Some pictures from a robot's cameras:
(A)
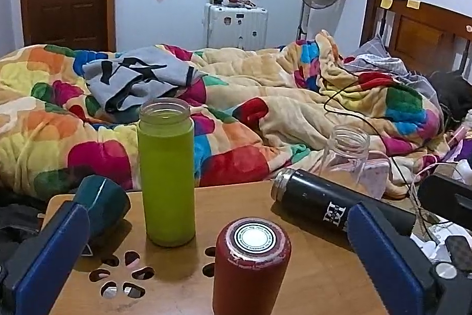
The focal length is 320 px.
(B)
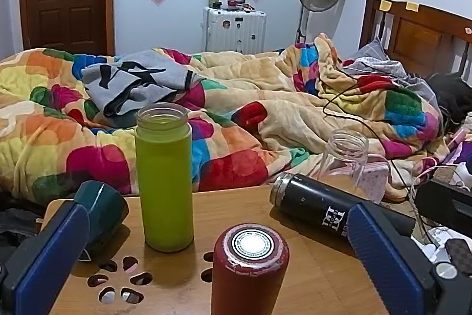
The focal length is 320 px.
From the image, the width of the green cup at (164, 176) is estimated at 2.4 inches.
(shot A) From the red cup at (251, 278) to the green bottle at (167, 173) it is 6.1 inches.
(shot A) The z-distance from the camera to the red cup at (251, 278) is 8.6 inches.
